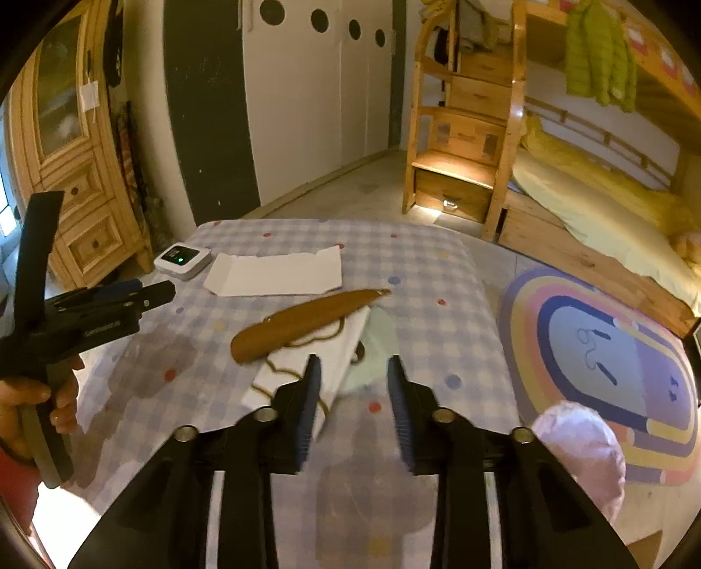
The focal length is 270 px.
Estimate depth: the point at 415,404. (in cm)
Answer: 8.6 centimetres.
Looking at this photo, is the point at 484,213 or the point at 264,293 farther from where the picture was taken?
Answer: I'd go with the point at 484,213.
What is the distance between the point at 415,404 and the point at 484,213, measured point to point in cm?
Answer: Around 140.9 centimetres.
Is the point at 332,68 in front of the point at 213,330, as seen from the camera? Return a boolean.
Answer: False
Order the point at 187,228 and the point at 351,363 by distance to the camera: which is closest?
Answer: Should be the point at 351,363.
